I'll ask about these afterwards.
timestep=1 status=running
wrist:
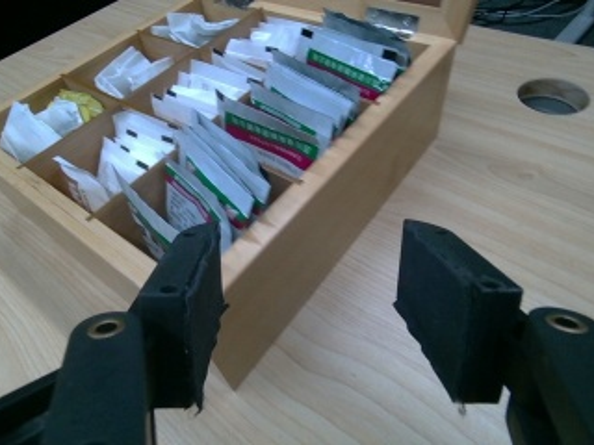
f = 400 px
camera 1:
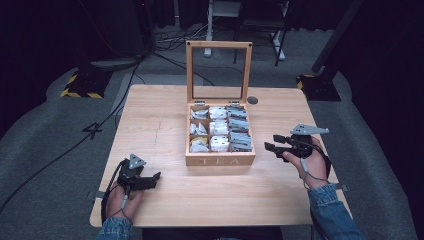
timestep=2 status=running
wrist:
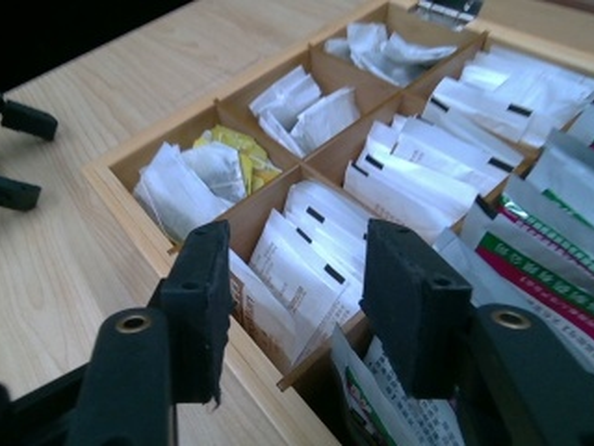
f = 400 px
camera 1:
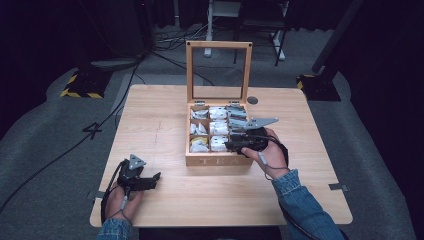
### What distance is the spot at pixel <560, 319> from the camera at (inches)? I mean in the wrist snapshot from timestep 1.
2.7 inches.

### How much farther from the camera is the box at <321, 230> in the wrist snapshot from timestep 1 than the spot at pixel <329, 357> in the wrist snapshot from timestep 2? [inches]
2.8 inches.

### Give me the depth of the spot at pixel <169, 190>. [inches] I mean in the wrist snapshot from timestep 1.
8.1 inches.

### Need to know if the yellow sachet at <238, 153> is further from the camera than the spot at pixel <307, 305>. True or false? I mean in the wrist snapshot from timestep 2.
True.

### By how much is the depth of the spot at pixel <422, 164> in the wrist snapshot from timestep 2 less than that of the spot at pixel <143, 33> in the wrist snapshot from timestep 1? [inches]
4.8 inches.

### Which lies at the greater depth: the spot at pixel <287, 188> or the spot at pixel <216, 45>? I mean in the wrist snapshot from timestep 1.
The spot at pixel <216, 45>.

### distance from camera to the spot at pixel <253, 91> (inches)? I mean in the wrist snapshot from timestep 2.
9.0 inches.

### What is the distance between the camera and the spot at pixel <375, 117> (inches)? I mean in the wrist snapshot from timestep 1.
8.2 inches.

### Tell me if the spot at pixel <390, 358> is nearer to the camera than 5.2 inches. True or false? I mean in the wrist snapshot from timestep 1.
False.

